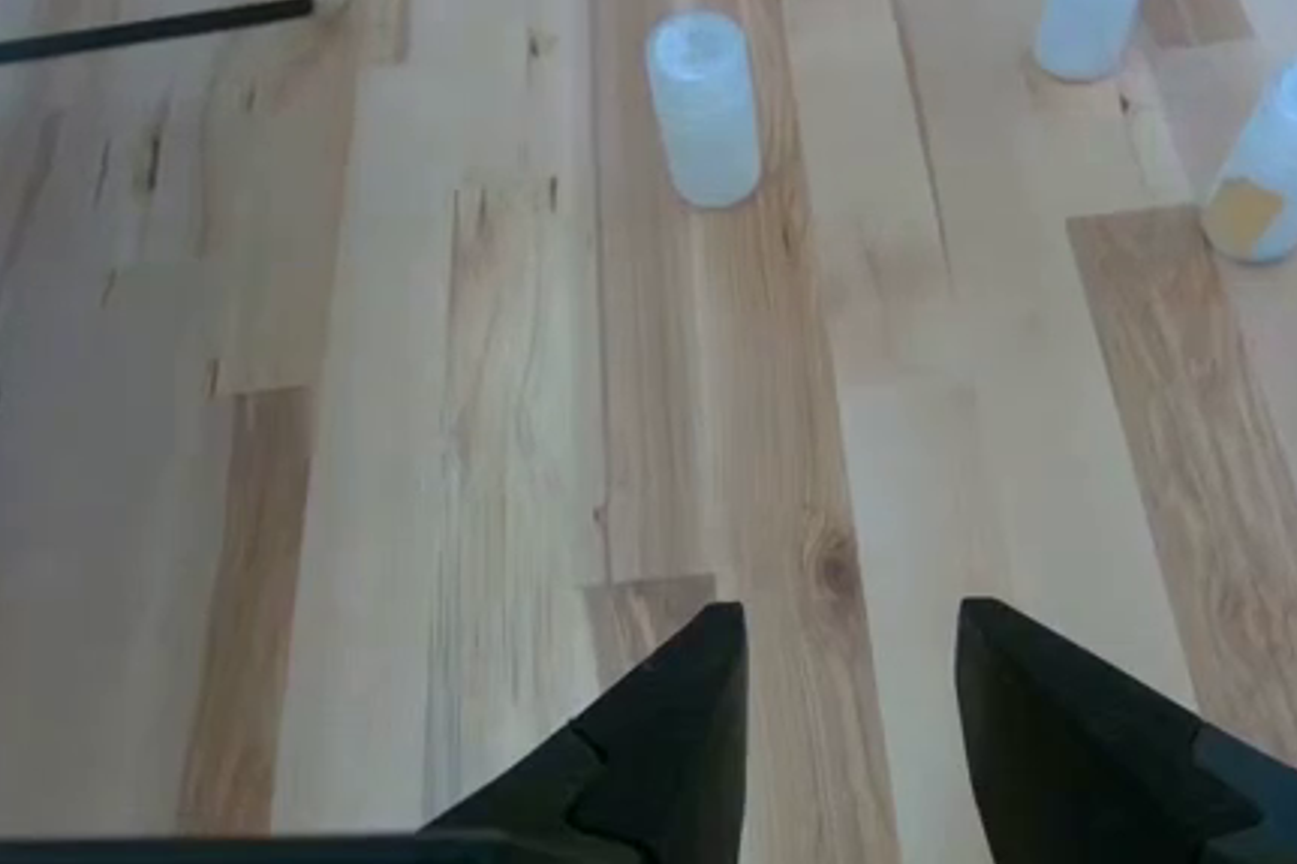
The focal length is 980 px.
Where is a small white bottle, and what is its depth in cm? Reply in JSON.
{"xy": [696, 49], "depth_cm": 30.5}
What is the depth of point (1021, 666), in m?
0.086
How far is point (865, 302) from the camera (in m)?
0.334
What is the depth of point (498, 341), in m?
0.337
